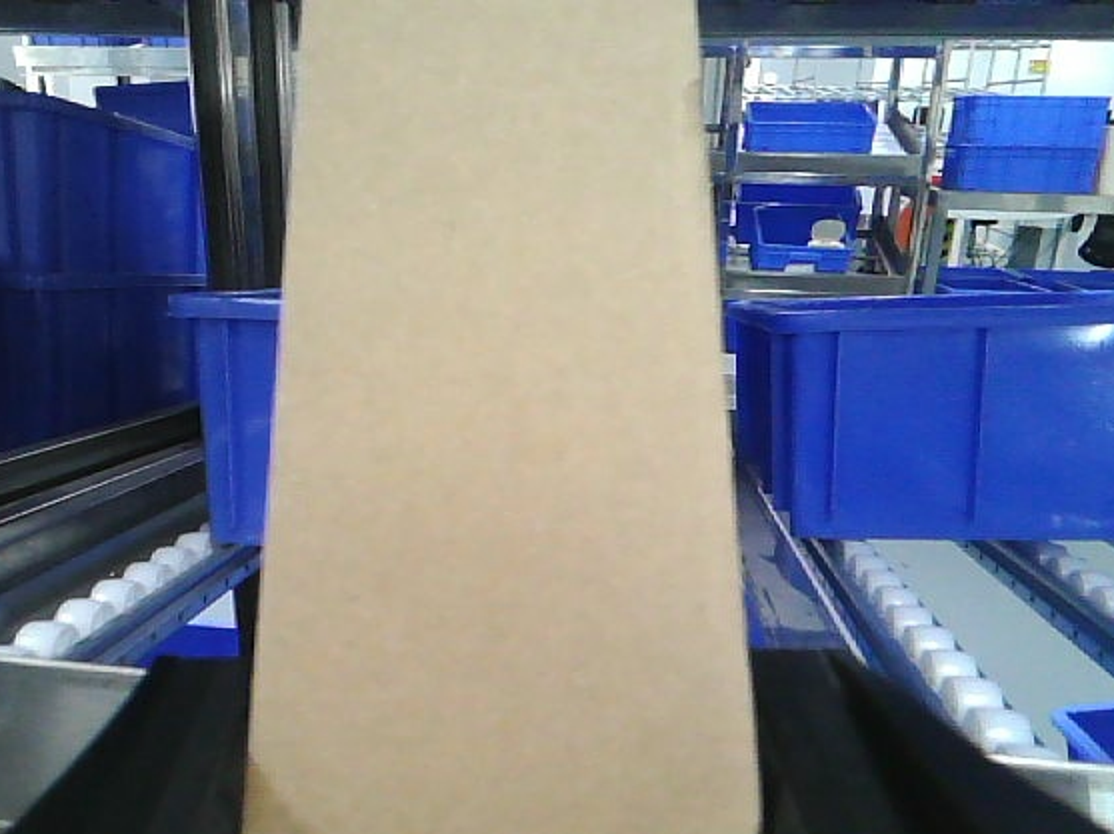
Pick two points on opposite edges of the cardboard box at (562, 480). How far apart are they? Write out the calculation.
Actual span ≈ 4.3 cm
Opposite edges: (271, 480), (731, 480)
Span in the image = 731 - 271 = 460 px
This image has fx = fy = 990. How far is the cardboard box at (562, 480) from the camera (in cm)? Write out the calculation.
Distance = focal length · actual span / span in the image = 990 · 4.3 / 460 = 9.3 cm
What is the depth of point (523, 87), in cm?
10.0
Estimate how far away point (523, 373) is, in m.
0.094
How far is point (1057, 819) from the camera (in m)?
0.074
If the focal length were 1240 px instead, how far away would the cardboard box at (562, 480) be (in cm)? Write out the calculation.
Distance = focal length · actual span / span in the image = 1240 · 4.3 / 460 = 11.6 cm
